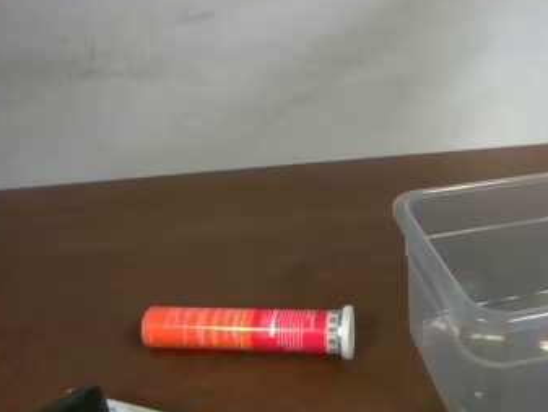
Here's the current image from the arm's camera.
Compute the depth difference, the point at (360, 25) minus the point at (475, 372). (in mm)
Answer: 339 mm
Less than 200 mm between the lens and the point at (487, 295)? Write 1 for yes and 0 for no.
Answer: 0
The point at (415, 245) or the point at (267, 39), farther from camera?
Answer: the point at (267, 39)
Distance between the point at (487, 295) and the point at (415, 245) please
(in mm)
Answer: 120 mm
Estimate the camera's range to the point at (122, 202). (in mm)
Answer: 584 mm
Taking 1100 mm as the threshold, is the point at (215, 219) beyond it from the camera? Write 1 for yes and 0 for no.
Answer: 0
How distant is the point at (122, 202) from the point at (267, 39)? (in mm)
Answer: 229 mm
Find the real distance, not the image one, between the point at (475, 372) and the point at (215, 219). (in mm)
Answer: 341 mm
